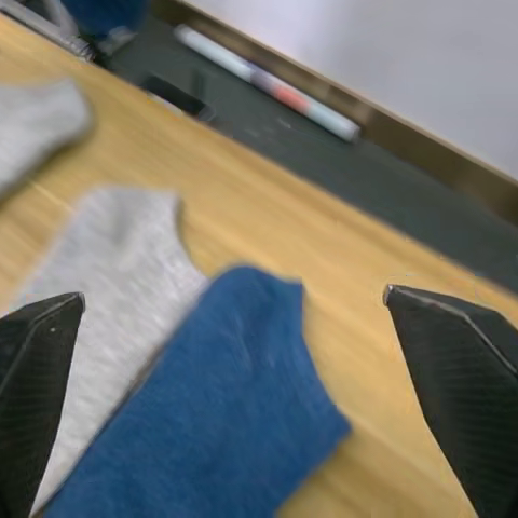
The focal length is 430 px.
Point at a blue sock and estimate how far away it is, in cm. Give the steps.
Location: (233, 418)
Opposite edges: (145, 381), (292, 490)
Span in the image = √((292 - 145)² + (490 - 381)²) = 183 px
Real span ≈ 7.6 cm
Distance = focal length · real span / span in the image = 430 · 7.6 / 183 = 17.9 cm
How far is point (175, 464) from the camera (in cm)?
17.2
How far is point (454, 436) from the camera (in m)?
0.076
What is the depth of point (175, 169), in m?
0.255
